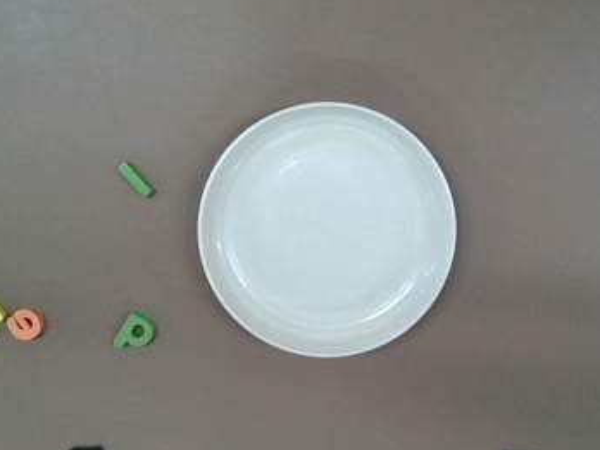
Quick check: the plate at x=326, y=211 wider than 40 cm? Yes or no?
No

What's the distance from my viewpoint to the plate at x=326, y=211?
The depth of the plate at x=326, y=211 is 53.2 cm.

